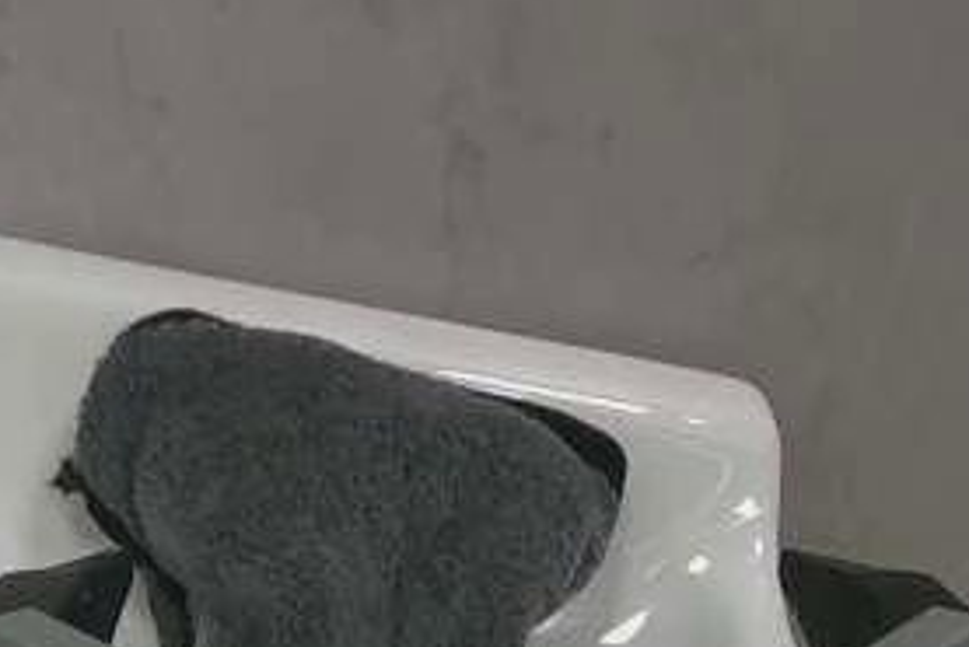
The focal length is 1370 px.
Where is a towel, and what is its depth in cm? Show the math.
Location: (344, 508)
Endpoints: (70, 449), (562, 608)
Size in pixels = √((562 - 70)² + (608 - 449)²) = 517 px
Real size ≈ 9.6 cm
Distance = focal length × real size / size in pixels = 1370 × 9.6 / 517 = 25.4 cm
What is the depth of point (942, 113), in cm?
29.7
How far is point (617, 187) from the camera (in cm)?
30.0
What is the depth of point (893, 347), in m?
0.319
